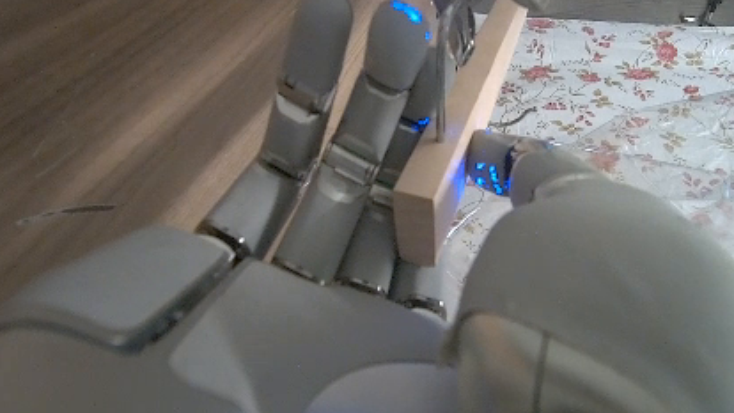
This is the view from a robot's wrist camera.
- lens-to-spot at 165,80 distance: 20.5 cm
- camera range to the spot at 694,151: 76.7 cm
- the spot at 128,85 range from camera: 18.7 cm
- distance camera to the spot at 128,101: 18.8 cm
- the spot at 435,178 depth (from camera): 11.2 cm
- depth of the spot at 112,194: 18.8 cm
